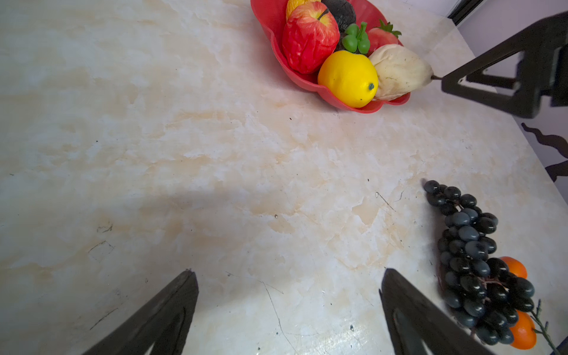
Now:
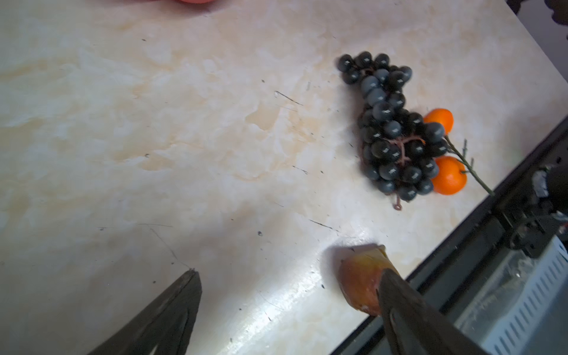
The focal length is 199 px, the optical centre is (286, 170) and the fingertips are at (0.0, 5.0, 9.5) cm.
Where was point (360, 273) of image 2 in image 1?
out of view
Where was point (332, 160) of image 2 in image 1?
[415, 272]
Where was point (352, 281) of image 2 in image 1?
out of view
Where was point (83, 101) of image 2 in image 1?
[240, 152]
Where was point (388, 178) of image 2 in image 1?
[473, 314]
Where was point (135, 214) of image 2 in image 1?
[257, 269]
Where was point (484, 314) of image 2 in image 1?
out of view
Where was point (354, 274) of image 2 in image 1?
out of view
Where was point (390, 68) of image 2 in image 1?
[478, 211]
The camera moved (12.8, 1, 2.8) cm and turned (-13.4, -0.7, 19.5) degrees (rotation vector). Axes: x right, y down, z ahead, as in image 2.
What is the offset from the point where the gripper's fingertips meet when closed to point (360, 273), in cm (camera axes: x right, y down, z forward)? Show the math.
In image 1: out of view, so can't triangulate
Depth by eye ~ 16.2 cm
Right of the camera ~ 6.0 cm
Down from the camera ~ 7.9 cm
From the fingertips = (right, down, depth) - fingertips = (6.0, 7.9, 16.2) - (0.0, 5.0, 9.5) = (6.0, 2.9, 6.7) cm
Between the fingers? no
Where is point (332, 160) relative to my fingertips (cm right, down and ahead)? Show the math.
In image 1: (415, 272)
Lens distortion: small
With the camera's turn undone = (415, 272) rotated by (13.4, 0.7, -19.5) degrees = (428, 175)
Parallax in x = 428 - 332 = 96 px
Pixels from centre = 428 - 286 = 142 px
Depth = (focal length * move right - pixels from centre * move ahead) / parallax = (199 * 12.8 - 142 * 2.8) / 96 = (2547.2 - 397.6) / 96 = 2149.6 / 96 = 22.4 cm
Right of the camera = (x - centre x) * depth / focal length = (332 - 286) * 22.4 / 199 = 5.2 cm
Down from the camera = (y - centre y) * depth / focal length = (160 - 170) * 22.4 / 199 = -1.1 cm
From the fingertips = (right, down, depth) - fingertips = (5.2, -1.1, 22.4) - (0.0, 5.0, 9.5) = (5.2, -6.1, 12.9) cm
Between the fingers? no
